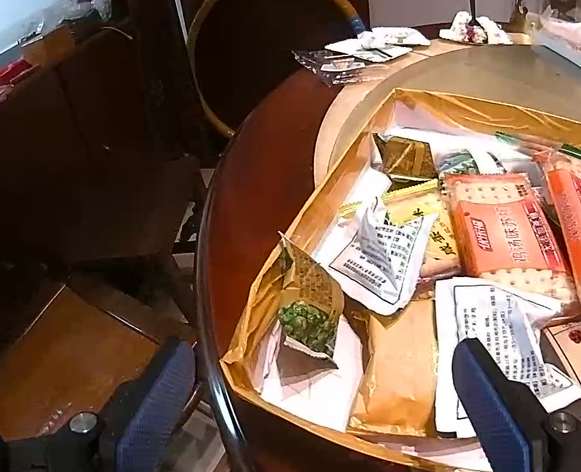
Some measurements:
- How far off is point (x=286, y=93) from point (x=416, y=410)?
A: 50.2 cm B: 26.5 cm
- A
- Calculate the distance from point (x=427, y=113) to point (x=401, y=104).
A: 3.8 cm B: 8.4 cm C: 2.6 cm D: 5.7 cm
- C
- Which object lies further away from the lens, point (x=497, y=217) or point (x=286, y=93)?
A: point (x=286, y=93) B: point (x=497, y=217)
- A
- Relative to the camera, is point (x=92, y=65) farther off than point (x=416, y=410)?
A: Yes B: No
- A
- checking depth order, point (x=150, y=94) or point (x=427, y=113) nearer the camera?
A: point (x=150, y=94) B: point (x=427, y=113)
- B
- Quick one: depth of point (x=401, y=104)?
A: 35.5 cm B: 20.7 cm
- A
